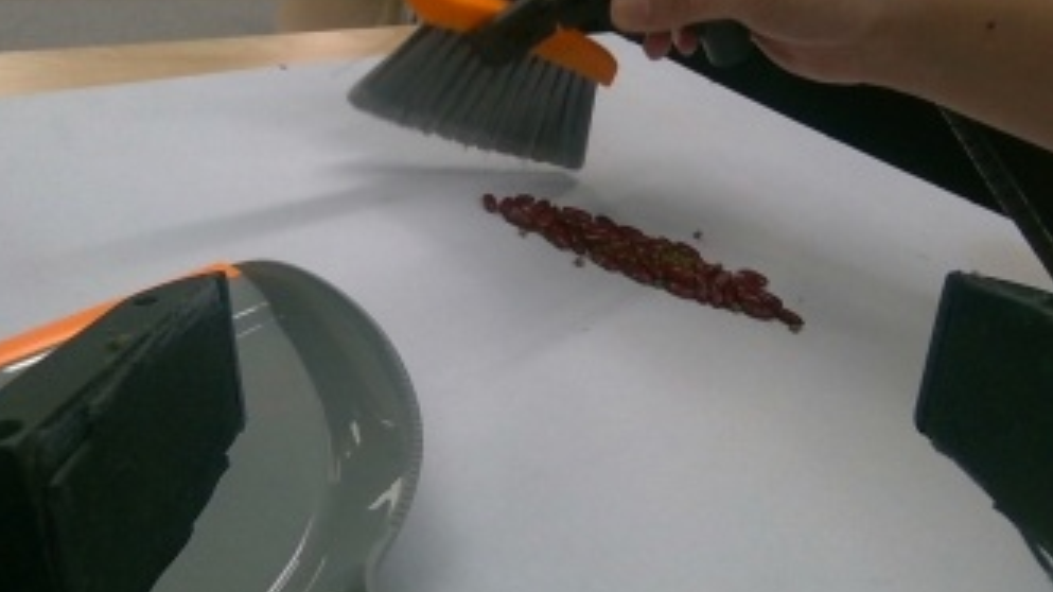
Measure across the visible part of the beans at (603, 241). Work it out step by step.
True size ≈ 17.3 cm
Opposite edges: (484, 198), (798, 312)
Size in pixels = sqrt((798 - 484)^2 + (312 - 198)^2) = 334 px
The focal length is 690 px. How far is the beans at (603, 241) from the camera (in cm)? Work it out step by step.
Depth = focal length * true size / size in pixels = 690 * 17.3 / 334 = 35.7 cm
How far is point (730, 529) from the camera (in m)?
0.232
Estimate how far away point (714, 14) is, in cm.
30.8
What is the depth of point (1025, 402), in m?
0.075
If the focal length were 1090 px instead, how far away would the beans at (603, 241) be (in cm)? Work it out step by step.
Depth = focal length * true size / size in pixels = 1090 * 17.3 / 334 = 56.5 cm
